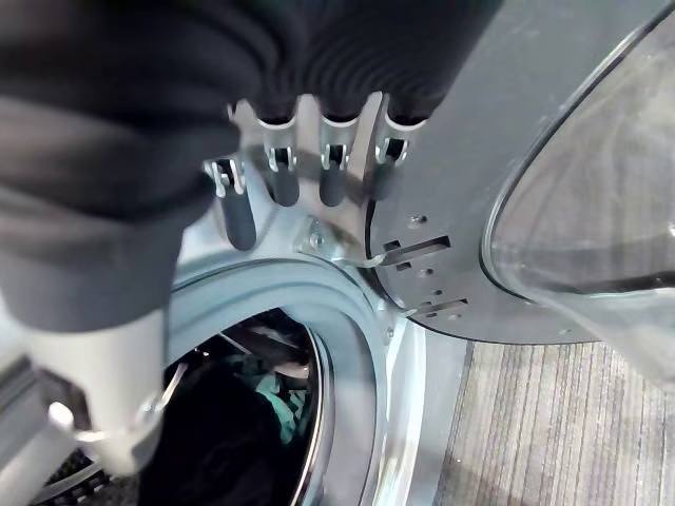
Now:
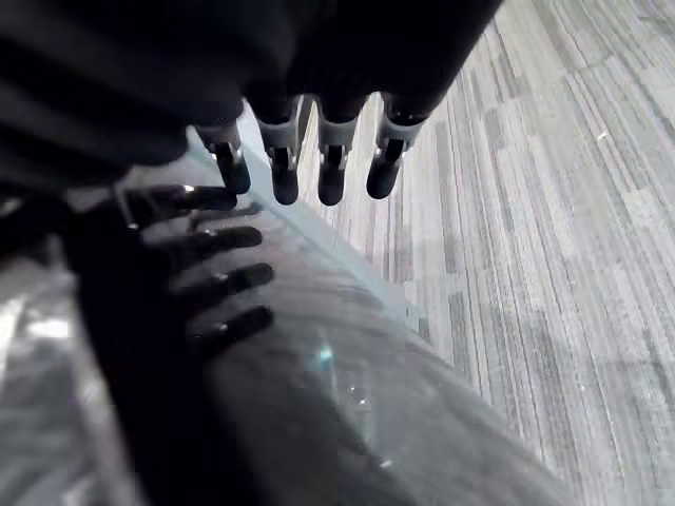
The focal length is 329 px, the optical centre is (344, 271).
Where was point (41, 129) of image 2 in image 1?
out of view
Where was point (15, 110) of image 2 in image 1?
out of view
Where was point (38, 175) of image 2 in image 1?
out of view
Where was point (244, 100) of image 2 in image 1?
on the gripper
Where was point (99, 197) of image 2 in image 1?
out of view
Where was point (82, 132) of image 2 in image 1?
out of view
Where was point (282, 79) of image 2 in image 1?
on the gripper
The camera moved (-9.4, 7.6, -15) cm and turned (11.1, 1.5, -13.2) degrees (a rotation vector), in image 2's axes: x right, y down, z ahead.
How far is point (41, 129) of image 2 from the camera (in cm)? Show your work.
In image 1: out of view, so can't triangulate
Depth by eye ≈ 69.7 cm
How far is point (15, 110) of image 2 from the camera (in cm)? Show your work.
In image 1: out of view, so can't triangulate
Depth by eye ≈ 68.7 cm
